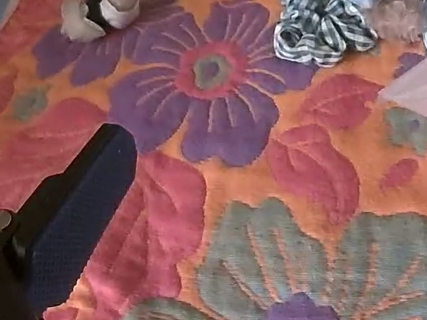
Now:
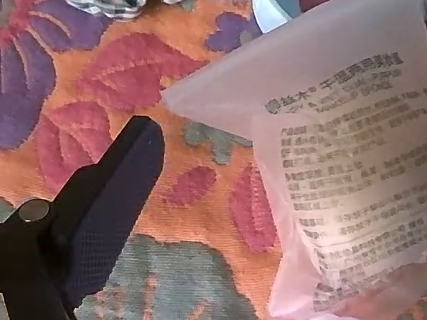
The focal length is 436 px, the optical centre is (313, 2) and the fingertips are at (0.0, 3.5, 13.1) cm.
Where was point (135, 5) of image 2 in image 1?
[338, 50]
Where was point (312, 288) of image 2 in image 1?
out of view
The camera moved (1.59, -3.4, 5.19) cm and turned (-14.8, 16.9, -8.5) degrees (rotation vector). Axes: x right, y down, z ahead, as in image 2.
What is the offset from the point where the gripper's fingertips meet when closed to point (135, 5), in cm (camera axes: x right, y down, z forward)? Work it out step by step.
In image 1: (338, 50)
Lens distortion: noticeable, but triangulation still works here
With the camera's turn undone = (338, 50) rotated by (14.8, -16.9, 8.5) degrees = (208, -71)
Disparity in y = -71 - 5 = -76 px
Pixels from centre = -71 - 2 = -73 px
Depth = (focal length * move down - pixels from centre * move ahead) / disparity = (436 * (-3.4) - (-73) * 5.19) / (-76) = (-1482.4 - (-378.87)) / (-76) = -1103.53 / (-76) = 14.5 cm
Right of the camera ~ -6.3 cm
Down from the camera ~ 0.1 cm
Offset = (right, down, depth) - fingertips = (-6.3, 0.1, 14.5) - (0.0, 3.5, 13.1) = (-6.3, -3.4, 1.4) cm
Between the fingers? no
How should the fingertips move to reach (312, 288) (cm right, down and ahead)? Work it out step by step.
In image 1: out of view, so can't triangulate
Depth ~ 9.5 cm
Right of the camera ~ 0.0 cm
Down from the camera ~ 7.4 cm
Offset = (right, down, depth) - fingertips = (0.0, 7.4, 9.5) - (0.0, 3.5, 13.1) = (0.0, 3.9, -3.6) cm
Between the fingers? no
